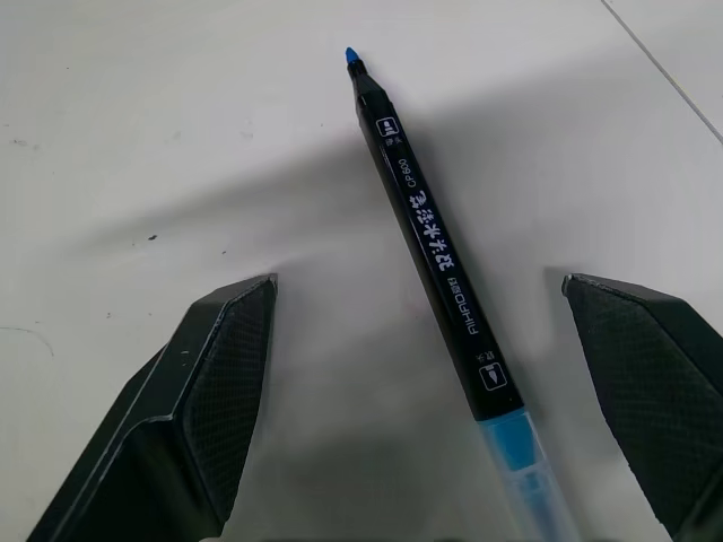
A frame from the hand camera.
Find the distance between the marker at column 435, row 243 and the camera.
Estimated at 10.7 cm.
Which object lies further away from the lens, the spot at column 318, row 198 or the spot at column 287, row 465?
The farther one is the spot at column 318, row 198.
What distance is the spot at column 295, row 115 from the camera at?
Depth: 12.9 cm.
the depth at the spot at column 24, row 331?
It's about 10.2 cm away.
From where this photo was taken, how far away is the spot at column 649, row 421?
I'd estimate 7.1 cm.
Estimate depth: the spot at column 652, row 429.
7.1 cm from the camera.
